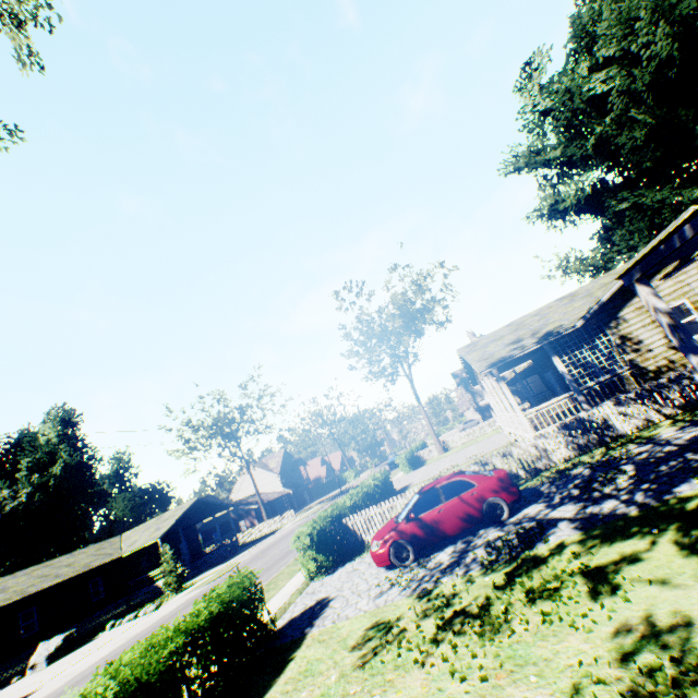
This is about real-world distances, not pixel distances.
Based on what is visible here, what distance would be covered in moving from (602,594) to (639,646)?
3.96 ft

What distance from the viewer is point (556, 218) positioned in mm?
48281

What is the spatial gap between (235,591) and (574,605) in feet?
24.4

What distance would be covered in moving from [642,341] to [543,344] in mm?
3860

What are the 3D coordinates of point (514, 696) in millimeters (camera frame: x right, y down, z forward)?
(1995, 4195, 4215)

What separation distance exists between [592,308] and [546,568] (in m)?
12.2

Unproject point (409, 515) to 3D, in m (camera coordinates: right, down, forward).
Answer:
(1.79, 4.92, 10.33)

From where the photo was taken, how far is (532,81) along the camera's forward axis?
143 ft

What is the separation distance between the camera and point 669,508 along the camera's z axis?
6719 mm

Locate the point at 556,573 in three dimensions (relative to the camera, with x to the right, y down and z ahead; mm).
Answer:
(3730, 4024, 6266)

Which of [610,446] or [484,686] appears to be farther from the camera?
[610,446]

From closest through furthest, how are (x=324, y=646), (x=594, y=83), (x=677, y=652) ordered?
(x=677, y=652)
(x=324, y=646)
(x=594, y=83)

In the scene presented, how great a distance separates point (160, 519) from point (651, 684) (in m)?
42.0

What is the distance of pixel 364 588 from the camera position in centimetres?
992

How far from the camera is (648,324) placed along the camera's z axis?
48.5 feet

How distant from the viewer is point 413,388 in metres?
41.8

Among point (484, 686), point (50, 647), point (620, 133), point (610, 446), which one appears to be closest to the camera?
point (484, 686)

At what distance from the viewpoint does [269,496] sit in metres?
57.9

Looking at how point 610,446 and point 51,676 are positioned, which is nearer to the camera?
point 610,446

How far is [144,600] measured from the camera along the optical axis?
3097 cm

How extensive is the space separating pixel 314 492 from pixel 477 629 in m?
72.6

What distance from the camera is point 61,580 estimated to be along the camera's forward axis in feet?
87.7

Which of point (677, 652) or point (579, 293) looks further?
point (579, 293)
